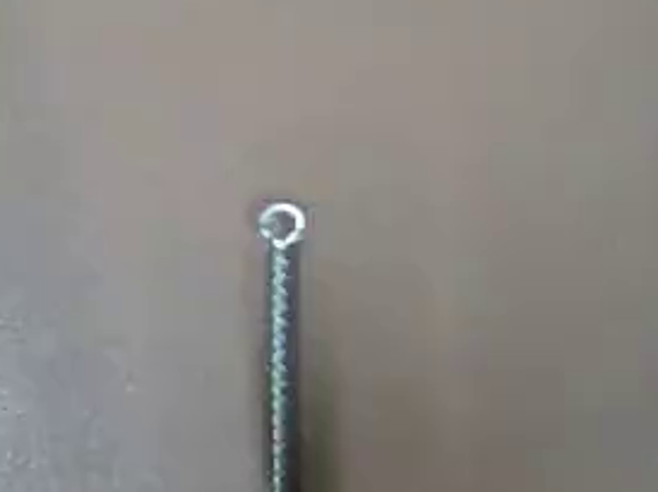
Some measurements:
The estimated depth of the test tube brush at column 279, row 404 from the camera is 148 millimeters.
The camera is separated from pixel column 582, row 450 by 145 millimeters.
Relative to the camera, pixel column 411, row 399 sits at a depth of 146 millimeters.
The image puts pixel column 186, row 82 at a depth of 144 millimeters.
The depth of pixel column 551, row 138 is 140 millimeters.
